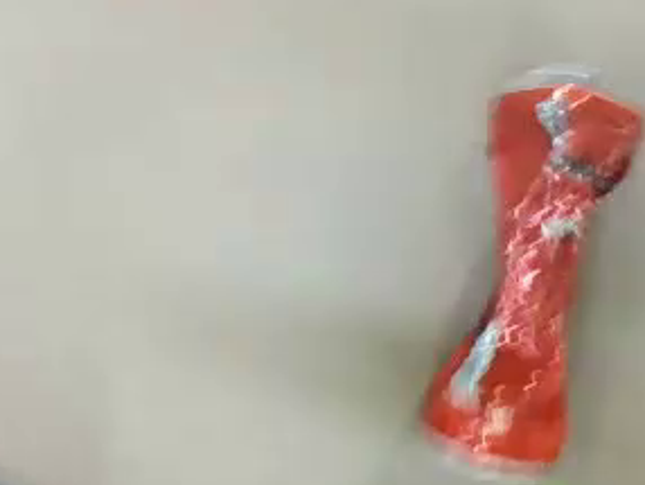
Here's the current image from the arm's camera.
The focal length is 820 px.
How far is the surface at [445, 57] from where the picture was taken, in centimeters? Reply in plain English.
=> The surface at [445, 57] appears at a camera distance of 28.9 centimeters.
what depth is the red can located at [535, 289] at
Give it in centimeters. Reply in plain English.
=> The estimated depth of the red can located at [535, 289] from the camera is 24.4 centimeters.
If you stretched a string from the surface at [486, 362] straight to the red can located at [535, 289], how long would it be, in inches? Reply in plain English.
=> The vector from the surface at [486, 362] to the red can located at [535, 289] has a length of 1.1 inches.
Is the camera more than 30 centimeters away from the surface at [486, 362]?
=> No.
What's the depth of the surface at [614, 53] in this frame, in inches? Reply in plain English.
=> The estimated depth of the surface at [614, 53] from the camera is 10.9 inches.
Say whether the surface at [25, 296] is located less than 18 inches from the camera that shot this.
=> Yes.
